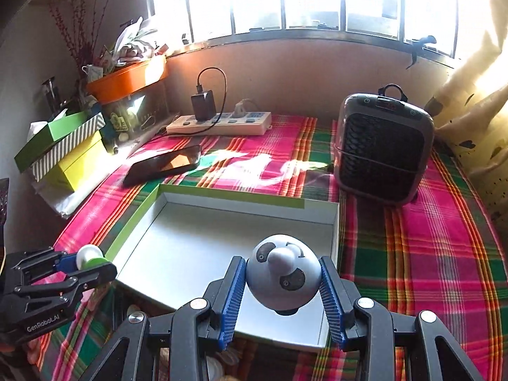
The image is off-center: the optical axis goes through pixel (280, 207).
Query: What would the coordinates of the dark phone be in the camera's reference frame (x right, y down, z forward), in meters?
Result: (-0.168, -0.085, 0.352)
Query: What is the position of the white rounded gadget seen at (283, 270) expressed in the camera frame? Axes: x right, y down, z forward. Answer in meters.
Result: (0.002, 0.031, 0.102)
